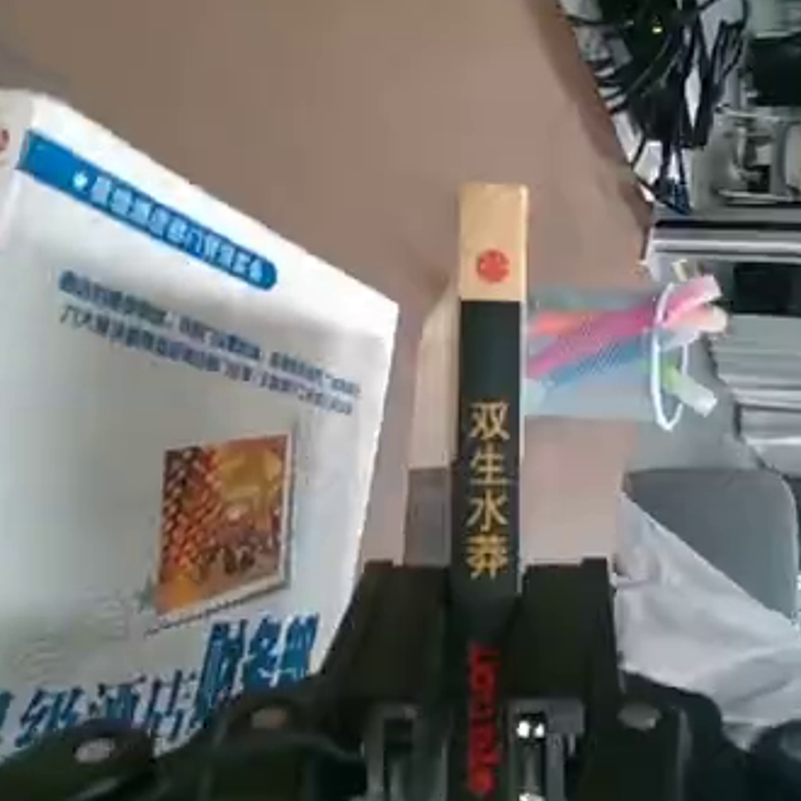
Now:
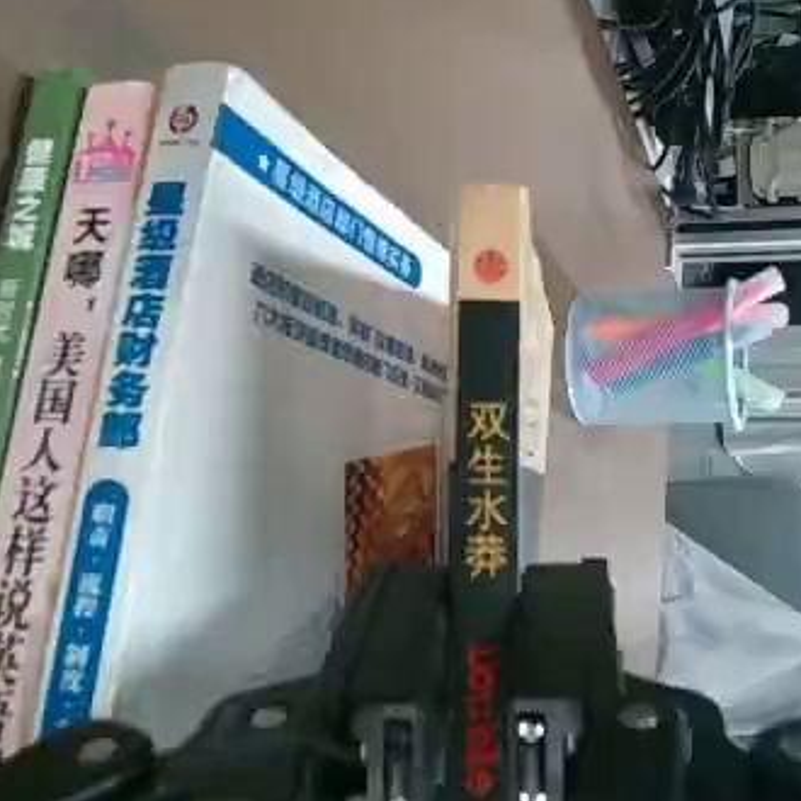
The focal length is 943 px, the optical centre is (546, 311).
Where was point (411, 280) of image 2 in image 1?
[262, 283]
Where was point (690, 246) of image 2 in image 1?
[668, 242]
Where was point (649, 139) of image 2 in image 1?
[625, 135]
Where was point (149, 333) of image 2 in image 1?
out of view
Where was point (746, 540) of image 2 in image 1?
[725, 531]
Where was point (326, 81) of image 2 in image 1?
[222, 86]
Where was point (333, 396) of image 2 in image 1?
[155, 391]
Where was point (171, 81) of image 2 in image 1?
out of view
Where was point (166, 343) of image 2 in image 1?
out of view
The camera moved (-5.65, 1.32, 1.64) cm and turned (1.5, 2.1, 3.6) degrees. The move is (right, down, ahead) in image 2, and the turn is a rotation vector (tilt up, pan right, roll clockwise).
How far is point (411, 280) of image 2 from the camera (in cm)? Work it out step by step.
Same point in image 1: (262, 283)
Lens distortion: small
Without the rotation = (262, 283) rotated by (-1.5, -2.1, -3.6) degrees = (224, 327)
Shift in x = 224 - 411 = -187 px
Pixels from centre = 224 - 546 = -322 px
Depth = (focal length · move right - pixels from centre · move ahead) / shift = (943 · (-5.65) - (-322) · 1.64) / (-187) = (-5327.95 - (-528.08)) / (-187) = -4799.87 / (-187) = 25.7 cm
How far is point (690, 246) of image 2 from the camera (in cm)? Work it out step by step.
Same point in image 1: (668, 242)
Lens distortion: small
Without the rotation = (668, 242) rotated by (-1.5, -2.1, -3.6) degrees = (629, 261)
Shift in x = 629 - 690 = -61 px
Pixels from centre = 629 - 546 = 83 px
Depth = (focal length · move right - pixels from centre · move ahead) / shift = (943 · (-5.65) - 83 · 1.64) / (-61) = (-5327.95 - 136.12) / (-61) = -5464.07 / (-61) = 89.6 cm
